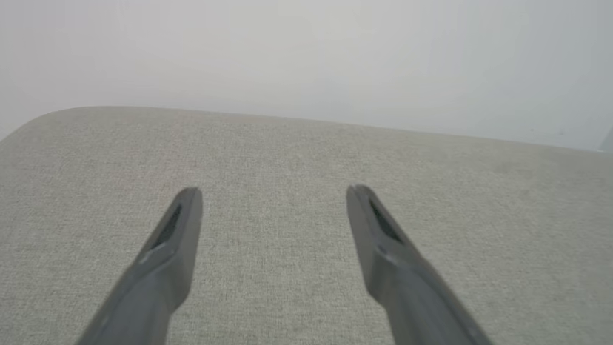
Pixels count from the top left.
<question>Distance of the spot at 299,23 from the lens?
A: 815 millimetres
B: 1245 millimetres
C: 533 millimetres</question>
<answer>C</answer>
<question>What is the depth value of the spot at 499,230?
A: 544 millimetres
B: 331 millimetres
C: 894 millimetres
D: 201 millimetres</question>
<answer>B</answer>
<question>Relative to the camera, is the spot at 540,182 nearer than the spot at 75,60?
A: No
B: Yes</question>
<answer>B</answer>
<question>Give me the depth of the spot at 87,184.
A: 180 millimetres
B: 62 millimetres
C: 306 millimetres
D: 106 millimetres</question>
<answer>C</answer>
